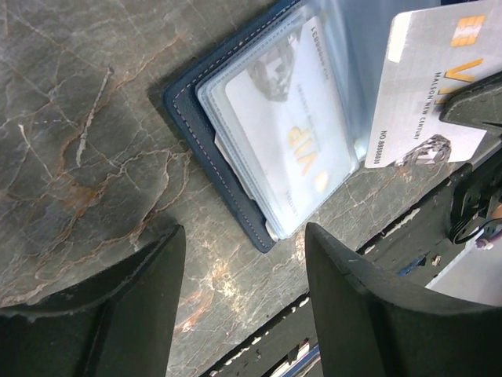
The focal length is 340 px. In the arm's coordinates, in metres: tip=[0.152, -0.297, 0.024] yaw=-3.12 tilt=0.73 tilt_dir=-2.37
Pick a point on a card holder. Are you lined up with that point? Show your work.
Card holder: at (180, 102)
Where the gripper would land if lowered straight down: (222, 215)
Gap right in the image ≈ -0.021 m
Gap up in the image ≈ 0.056 m
Image right, in the arm's axes = (cos(yaw), sin(yaw)) = (cos(-3.12), sin(-3.12)) = (-1.000, -0.022)
Image up, in the arm's axes = (-sin(yaw), cos(yaw)) = (0.022, -1.000)
Move = gap right × image right + gap up × image up = -0.021 × (-1.000, -0.022) + 0.056 × (0.022, -1.000) = (0.022, -0.056) m
Target = tip + move = (0.152, -0.297) + (0.022, -0.056) = (0.174, -0.353) m
Distance to move = √(0.022² + (-0.056)²) = 0.060 m
Lined up (within 0.02 m)? 0.060 ≥ 0.02, so no
